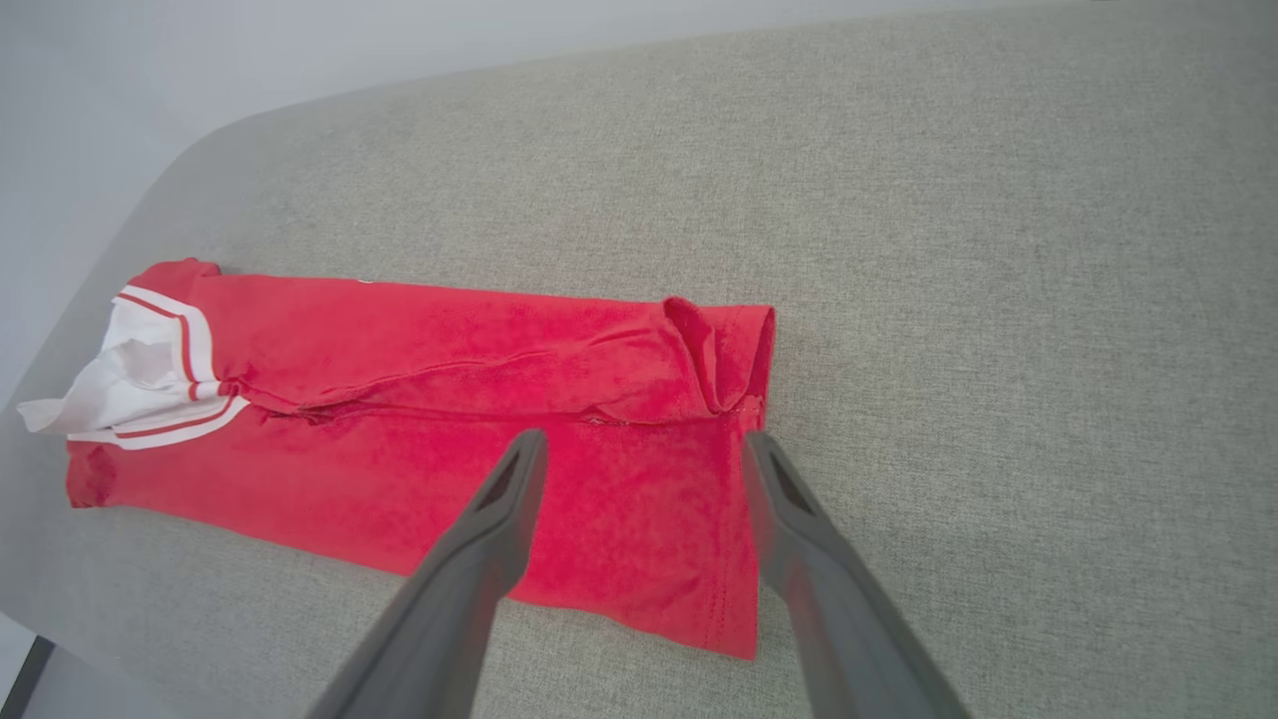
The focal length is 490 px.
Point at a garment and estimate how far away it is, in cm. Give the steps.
Position in the image: (450, 370)
Endpoints: (383, 569), (411, 284)
Size in pixels = sqrt((411 - 383)**2 + (569 - 284)**2) = 286 px
Physical size ~ 14.9 cm
Depth = focal length * physical size / size in pixels = 490 * 14.9 / 286 = 25.5 cm
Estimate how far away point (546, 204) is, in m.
0.290
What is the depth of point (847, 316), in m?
0.213
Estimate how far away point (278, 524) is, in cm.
25.2
